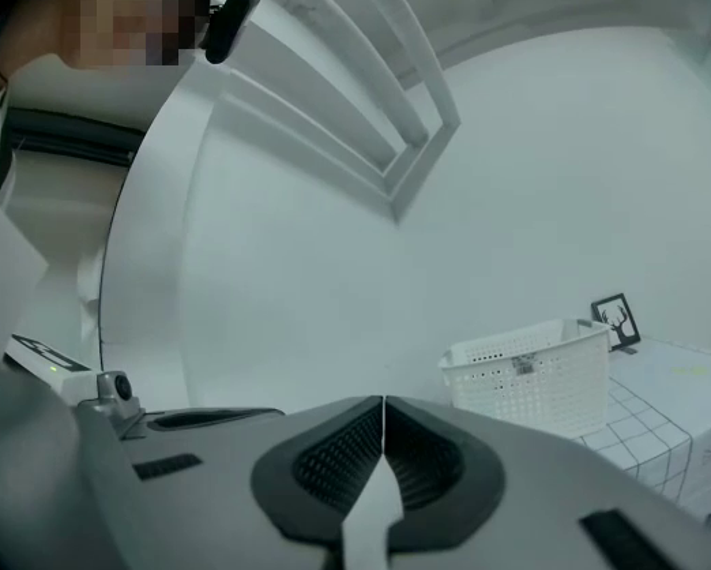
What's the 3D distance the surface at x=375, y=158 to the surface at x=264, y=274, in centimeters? 101.8 cm
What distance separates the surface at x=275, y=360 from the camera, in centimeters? 39.2 cm
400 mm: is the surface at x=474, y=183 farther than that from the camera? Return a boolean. true
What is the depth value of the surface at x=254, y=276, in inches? 16.4 in
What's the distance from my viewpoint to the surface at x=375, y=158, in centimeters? 110.1 cm
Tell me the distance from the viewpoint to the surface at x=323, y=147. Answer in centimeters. 76.9 cm
